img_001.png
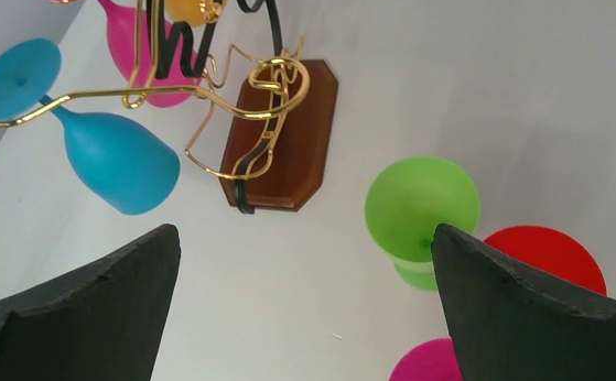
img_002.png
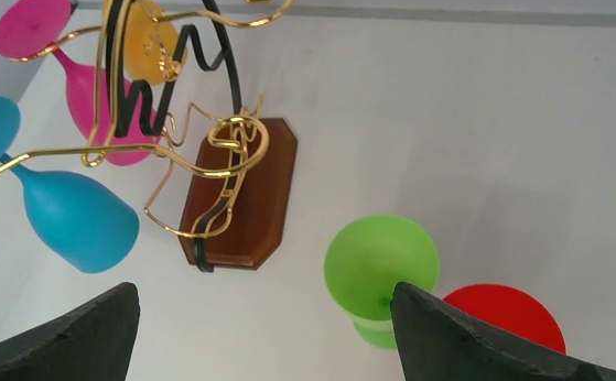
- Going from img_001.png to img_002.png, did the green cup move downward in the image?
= yes
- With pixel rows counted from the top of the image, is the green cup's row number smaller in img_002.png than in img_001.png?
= no
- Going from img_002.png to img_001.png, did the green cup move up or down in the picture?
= up
